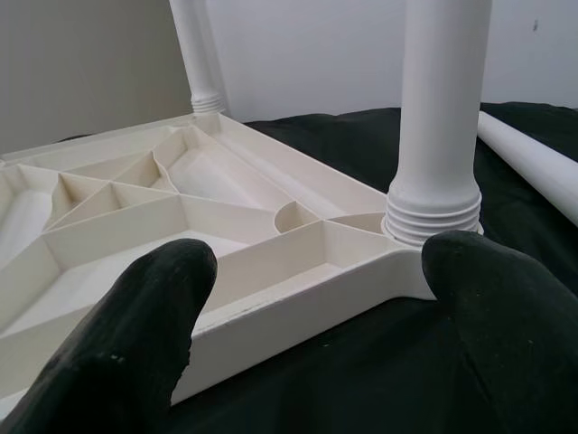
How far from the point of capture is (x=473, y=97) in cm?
16.9

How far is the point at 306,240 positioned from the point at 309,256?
0.01 metres

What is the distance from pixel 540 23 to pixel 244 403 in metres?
0.48

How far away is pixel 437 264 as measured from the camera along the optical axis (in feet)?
0.30

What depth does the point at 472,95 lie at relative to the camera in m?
0.17

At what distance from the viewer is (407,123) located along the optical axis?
0.618 ft

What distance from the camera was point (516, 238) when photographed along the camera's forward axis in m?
0.23

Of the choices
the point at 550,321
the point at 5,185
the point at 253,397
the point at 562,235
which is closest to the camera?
the point at 550,321

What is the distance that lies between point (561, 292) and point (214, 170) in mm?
403

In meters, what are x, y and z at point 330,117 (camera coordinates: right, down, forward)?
(0.057, -0.132, 0.501)

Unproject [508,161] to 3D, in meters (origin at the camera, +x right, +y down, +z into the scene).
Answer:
(0.185, -0.044, 0.305)

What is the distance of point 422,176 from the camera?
0.19m

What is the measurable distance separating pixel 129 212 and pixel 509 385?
279 millimetres

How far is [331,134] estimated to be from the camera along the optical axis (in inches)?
17.38

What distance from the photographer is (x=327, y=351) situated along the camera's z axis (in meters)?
0.18

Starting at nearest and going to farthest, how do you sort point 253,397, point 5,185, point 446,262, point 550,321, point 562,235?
1. point 550,321
2. point 446,262
3. point 253,397
4. point 562,235
5. point 5,185

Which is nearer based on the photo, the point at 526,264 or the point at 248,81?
the point at 526,264

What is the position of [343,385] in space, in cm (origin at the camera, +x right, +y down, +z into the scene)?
(2.5, 7.9, 16.6)

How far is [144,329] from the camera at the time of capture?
6.3cm

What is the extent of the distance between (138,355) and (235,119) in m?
0.55

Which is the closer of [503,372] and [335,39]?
[503,372]

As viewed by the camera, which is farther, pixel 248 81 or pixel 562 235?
pixel 248 81
